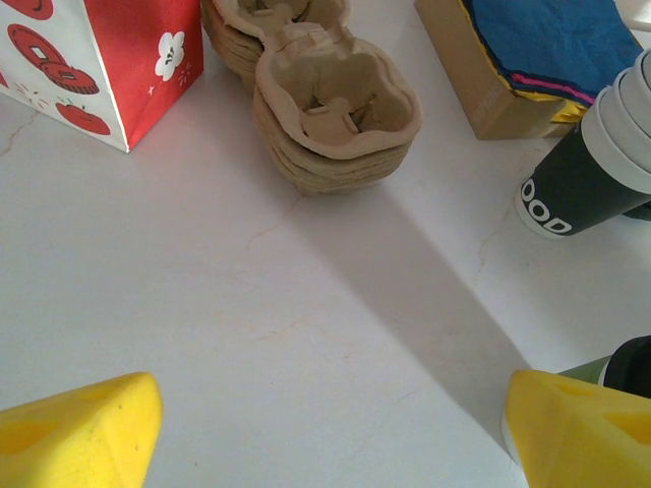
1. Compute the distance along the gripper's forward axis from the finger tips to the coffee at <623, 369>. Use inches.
3.0 in
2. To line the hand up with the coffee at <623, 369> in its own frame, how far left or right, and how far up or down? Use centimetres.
right by 14.0 cm, then down by 6.5 cm
